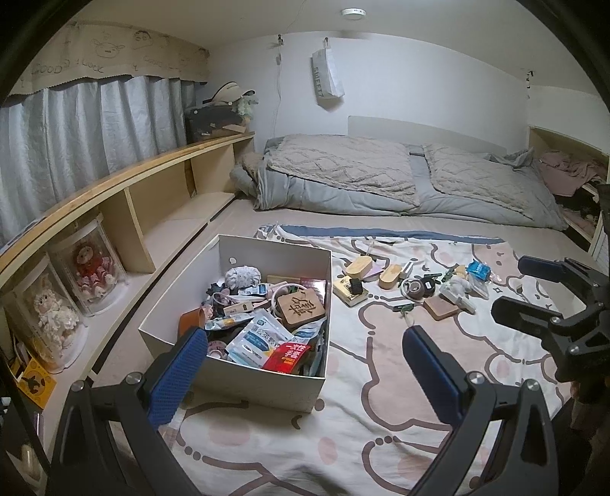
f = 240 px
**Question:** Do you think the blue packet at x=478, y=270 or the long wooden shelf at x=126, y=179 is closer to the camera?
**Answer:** The long wooden shelf.

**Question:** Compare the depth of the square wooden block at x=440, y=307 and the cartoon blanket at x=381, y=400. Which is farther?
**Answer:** The square wooden block.

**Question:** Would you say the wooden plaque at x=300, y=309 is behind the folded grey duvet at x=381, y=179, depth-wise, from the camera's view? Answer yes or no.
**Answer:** No.

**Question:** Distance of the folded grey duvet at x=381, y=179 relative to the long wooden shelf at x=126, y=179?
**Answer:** 94.9cm.

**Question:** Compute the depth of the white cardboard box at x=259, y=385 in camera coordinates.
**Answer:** 26.6cm.

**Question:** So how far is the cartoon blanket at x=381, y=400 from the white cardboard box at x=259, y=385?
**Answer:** 19.2cm.

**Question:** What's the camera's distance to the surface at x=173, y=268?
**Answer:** 62.2cm.

